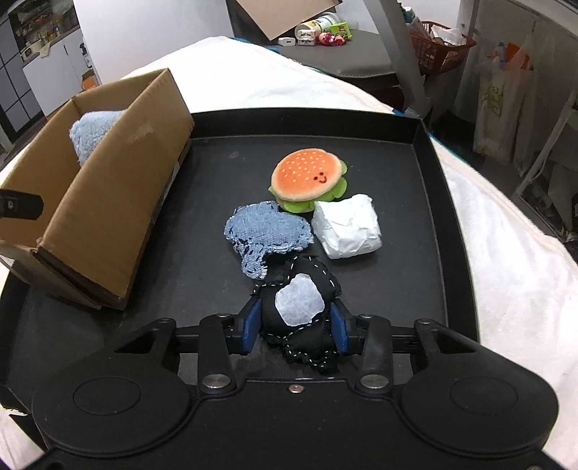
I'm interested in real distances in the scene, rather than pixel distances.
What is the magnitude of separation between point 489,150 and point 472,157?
0.066m

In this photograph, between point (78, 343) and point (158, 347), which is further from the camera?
point (78, 343)

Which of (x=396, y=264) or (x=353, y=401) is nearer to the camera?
(x=353, y=401)

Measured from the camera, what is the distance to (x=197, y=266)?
191 millimetres

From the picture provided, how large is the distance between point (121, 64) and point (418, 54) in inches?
58.85

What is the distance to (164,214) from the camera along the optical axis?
222mm

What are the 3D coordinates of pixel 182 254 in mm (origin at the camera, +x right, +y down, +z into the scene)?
(-88, 12, 197)

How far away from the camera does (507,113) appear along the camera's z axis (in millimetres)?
369

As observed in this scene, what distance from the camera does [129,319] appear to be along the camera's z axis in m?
0.168

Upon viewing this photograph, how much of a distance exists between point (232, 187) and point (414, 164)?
175 millimetres

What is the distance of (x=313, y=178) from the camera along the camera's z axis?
192 millimetres

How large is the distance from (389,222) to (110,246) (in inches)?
8.14

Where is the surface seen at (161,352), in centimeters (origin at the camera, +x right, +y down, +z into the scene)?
(-4.0, 3.4, 6.8)

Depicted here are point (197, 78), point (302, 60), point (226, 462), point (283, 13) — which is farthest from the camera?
point (283, 13)

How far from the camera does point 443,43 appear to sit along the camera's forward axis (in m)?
0.440

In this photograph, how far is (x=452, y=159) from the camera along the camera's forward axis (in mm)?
233

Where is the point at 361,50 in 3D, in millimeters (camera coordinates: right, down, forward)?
(158, -454, 521)

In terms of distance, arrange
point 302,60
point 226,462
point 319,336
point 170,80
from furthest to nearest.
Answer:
point 302,60 → point 170,80 → point 319,336 → point 226,462

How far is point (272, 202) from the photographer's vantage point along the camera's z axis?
214mm

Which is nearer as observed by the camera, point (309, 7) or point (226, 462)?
point (226, 462)

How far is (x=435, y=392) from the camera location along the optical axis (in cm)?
4.8

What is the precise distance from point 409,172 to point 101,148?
0.255m

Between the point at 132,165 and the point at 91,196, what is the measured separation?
0.046 metres
